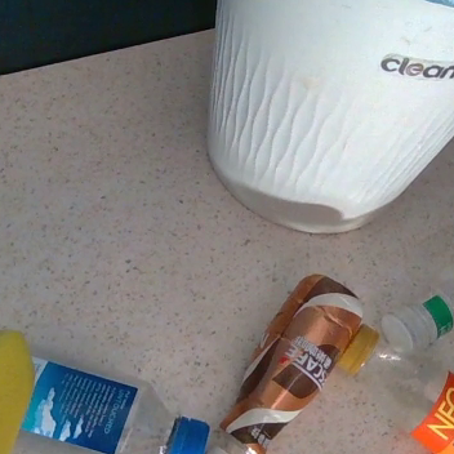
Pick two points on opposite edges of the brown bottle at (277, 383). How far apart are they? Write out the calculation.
Actual span ~ 4.9 cm
Opposite edges: (249, 365), (308, 403)
Span in the image = sqrt((308 - 249)**2 + (403 - 365)**2) = 70 px
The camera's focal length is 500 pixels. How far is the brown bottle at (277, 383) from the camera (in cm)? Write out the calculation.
Distance from the camera = focal length * actual span / span in the image = 500 * 4.9 / 70 = 35.0 cm
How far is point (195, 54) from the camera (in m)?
0.608
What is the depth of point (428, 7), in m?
0.256
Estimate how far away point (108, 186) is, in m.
0.473
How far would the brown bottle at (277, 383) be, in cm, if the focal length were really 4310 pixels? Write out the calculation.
Distance from the camera = focal length * actual span / span in the image = 4310 * 4.9 / 70 = 301.7 cm
